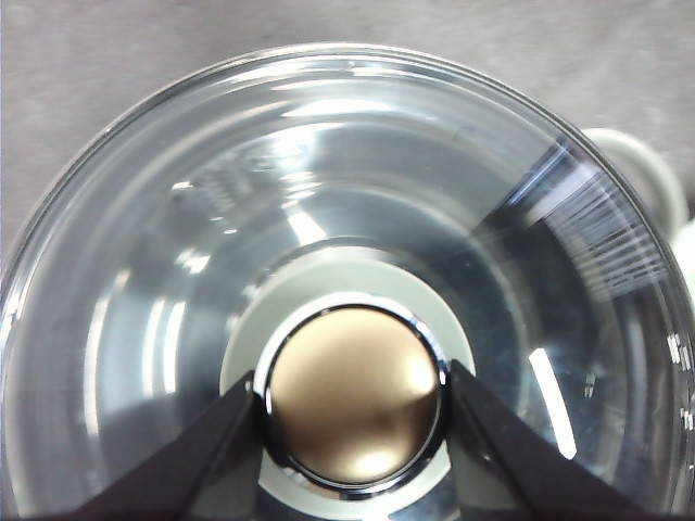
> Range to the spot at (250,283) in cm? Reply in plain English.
The camera depth at the spot at (250,283) is 25.0 cm.
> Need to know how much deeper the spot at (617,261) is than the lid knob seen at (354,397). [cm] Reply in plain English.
Along the optical axis, the spot at (617,261) is offset behind the lid knob seen at (354,397) by 8.1 cm.
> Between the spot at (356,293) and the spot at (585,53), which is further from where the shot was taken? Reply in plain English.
Ranking the spot at (585,53) and the spot at (356,293) by depth, the farther comes out as the spot at (585,53).
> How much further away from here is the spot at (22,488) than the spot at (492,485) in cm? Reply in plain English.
The extra depth of the spot at (22,488) over the spot at (492,485) is 7.8 cm.
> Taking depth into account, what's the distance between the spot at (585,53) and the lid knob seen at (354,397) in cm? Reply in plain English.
The spot at (585,53) and the lid knob seen at (354,397) sit about 34.1 cm from each other.
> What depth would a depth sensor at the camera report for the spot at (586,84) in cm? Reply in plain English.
The spot at (586,84) lies at roughly 35.1 cm from the camera.
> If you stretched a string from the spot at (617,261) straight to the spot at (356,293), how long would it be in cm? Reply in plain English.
Measured in 3D, the distance from the spot at (617,261) to the spot at (356,293) is 12.7 cm.
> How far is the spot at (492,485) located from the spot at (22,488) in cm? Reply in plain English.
The spot at (492,485) and the spot at (22,488) are 15.8 cm apart.
